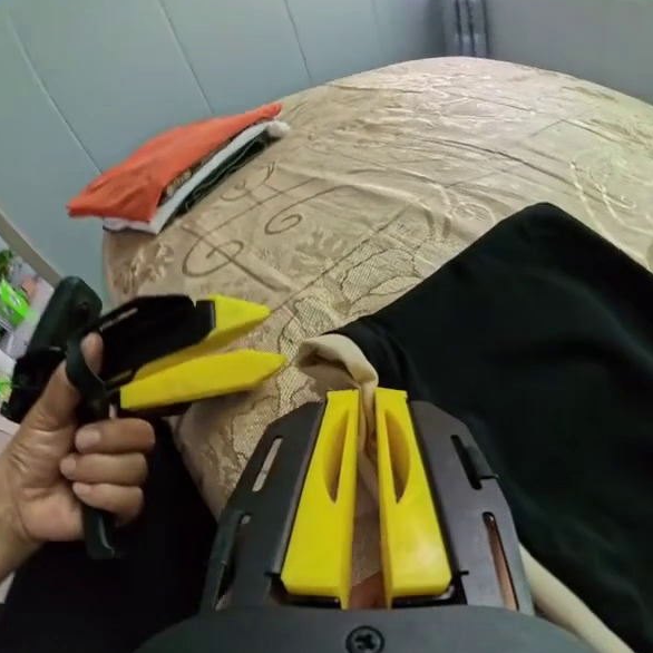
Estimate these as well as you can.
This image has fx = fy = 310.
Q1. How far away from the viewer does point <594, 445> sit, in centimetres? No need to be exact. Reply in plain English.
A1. I'd estimate 18 cm.

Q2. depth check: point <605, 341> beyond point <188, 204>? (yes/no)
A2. no

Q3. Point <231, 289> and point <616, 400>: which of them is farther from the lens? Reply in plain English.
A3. Point <231, 289> lies farther out.

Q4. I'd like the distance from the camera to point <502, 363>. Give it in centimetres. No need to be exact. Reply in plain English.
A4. 25 cm from the camera.

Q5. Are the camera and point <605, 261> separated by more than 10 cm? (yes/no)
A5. yes

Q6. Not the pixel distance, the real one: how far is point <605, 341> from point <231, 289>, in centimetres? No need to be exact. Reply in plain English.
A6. 46 cm

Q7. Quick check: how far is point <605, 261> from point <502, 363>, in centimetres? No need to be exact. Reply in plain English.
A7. Around 19 cm, point to point.

